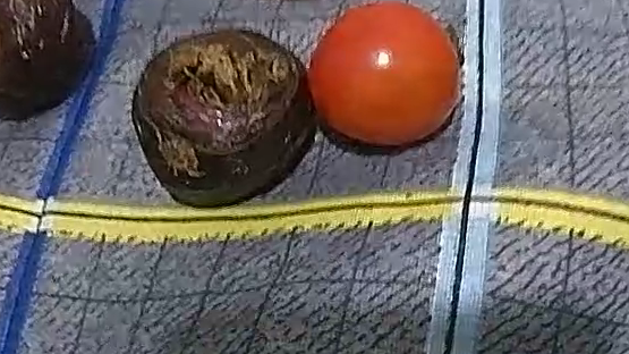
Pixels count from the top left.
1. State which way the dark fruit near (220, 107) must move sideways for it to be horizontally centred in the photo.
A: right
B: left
A
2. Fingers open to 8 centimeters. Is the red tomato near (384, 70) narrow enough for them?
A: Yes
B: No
A
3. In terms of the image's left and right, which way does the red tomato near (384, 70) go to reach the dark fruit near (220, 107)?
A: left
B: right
A
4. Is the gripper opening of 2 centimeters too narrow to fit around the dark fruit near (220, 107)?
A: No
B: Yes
B
